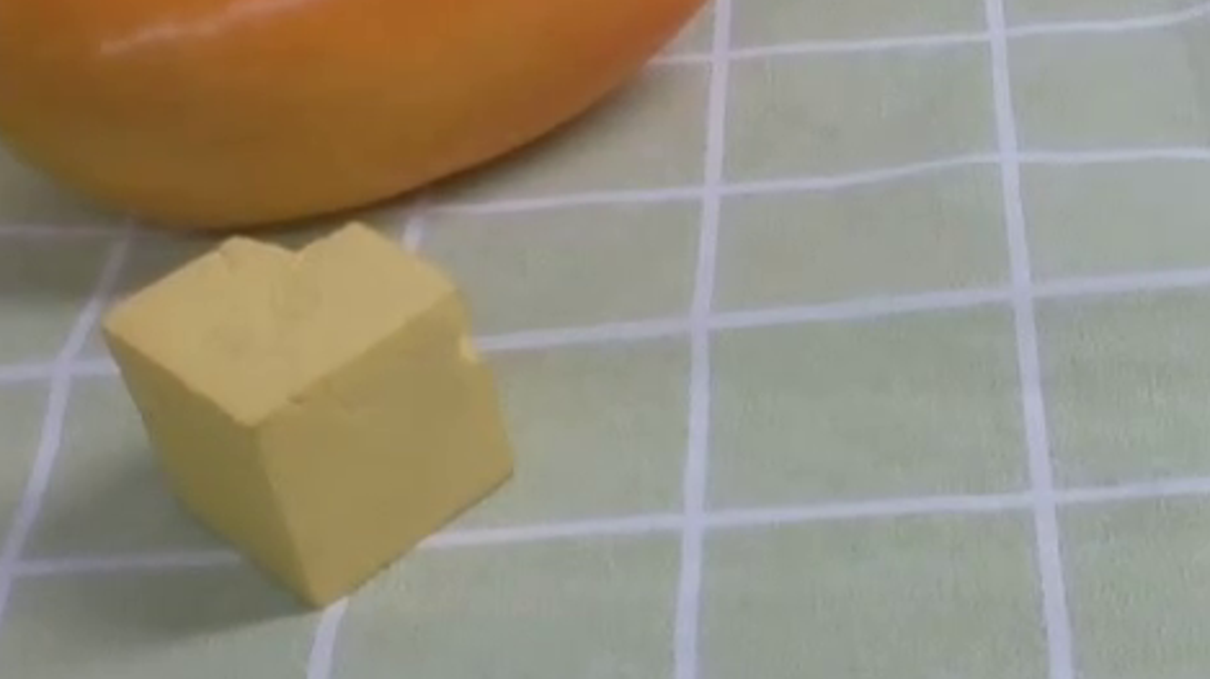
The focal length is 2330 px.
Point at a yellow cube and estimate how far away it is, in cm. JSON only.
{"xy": [297, 352], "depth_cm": 30.8}
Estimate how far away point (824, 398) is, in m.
0.342
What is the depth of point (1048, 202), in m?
0.370
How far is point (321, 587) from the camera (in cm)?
31.9
